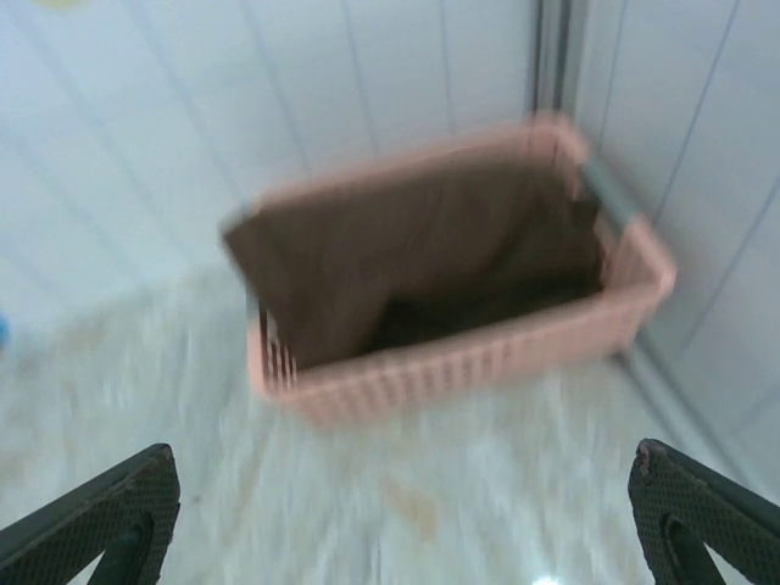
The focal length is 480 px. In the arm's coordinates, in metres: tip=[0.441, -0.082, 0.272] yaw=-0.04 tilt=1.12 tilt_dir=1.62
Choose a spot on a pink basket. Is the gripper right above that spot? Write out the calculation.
Pink basket: at (486, 352)
Where the gripper would land: below the image
Offset right in the image ≈ 0.024 m
Offset up in the image ≈ 0.142 m
Image right, in the arm's axes = (cos(yaw), sin(yaw)) = (cos(-0.04), sin(-0.04)) = (0.999, -0.040)
Image up, in the arm's axes = (-sin(yaw), cos(yaw)) = (0.040, 0.999)
Move = offset right × image right + offset up × image up = 0.024 × (0.999, -0.040) + 0.142 × (0.040, 0.999) = (0.030, 0.141) m
Target = tip + move = (0.441, -0.082) + (0.030, 0.141) = (0.471, 0.059) m
Distance to move = √(0.030² + 0.141²) = 0.144 m
Lined up (within 0.02 m)? 0.144 ≥ 0.02, so no
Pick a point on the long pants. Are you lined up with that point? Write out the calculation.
Long pants: at (414, 256)
Where the gripper would land: below the image
Offset right in the image ≈ -0.018 m
Offset up in the image ≈ 0.202 m
Image right, in the arm's axes = (cos(yaw), sin(yaw)) = (cos(-0.04), sin(-0.04)) = (0.999, -0.040)
Image up, in the arm's axes = (-sin(yaw), cos(yaw)) = (0.040, 0.999)
Move = offset right × image right + offset up × image up = -0.018 × (0.999, -0.040) + 0.202 × (0.040, 0.999) = (-0.010, 0.203) m
Target = tip + move = (0.441, -0.082) + (-0.010, 0.203) = (0.431, 0.121) m
Distance to move = √((-0.010)² + 0.203²) = 0.203 m
Lined up (within 0.02 m)? 0.203 ≥ 0.02, so no
